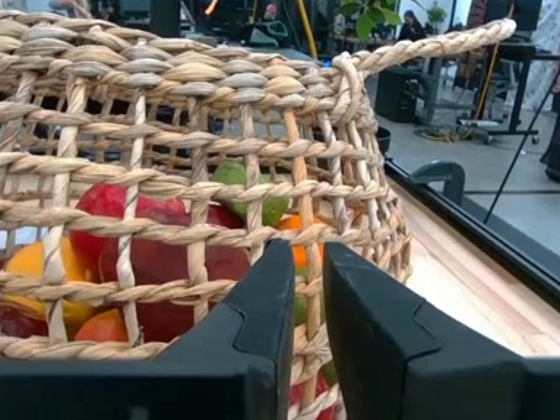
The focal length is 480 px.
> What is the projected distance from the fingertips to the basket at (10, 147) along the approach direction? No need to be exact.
8 cm
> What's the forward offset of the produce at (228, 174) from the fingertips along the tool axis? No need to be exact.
9 cm
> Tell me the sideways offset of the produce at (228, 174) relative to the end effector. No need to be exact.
3 cm left
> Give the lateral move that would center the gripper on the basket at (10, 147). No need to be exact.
11 cm left
